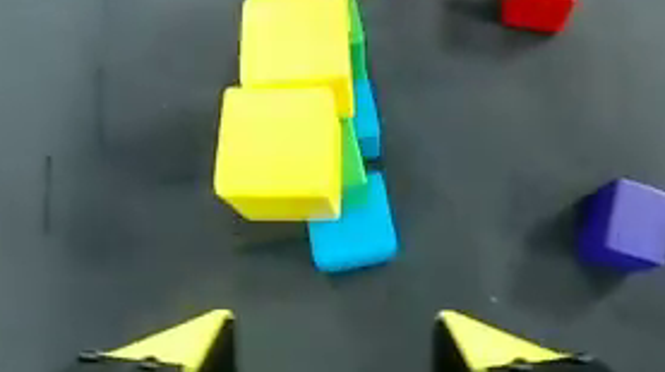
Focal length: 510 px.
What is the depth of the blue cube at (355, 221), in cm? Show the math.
Real span ≈ 3.0 cm
Edges: (308, 231), (390, 215)
Span in the image = √((390 - 308)² + (231 - 215)²) = 84 px
Depth = focal length · real span / span in the image = 510 · 3.0 / 84 = 18.2 cm
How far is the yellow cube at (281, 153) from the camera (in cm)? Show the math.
Real span ≈ 3.2 cm
Edges: (217, 153), (339, 153)
Span in the image = 339 - 217 = 122 px
Depth = focal length · real span / span in the image = 510 · 3.2 / 122 = 13.4 cm
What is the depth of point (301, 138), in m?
0.131
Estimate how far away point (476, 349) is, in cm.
9.1
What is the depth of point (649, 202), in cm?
17.3
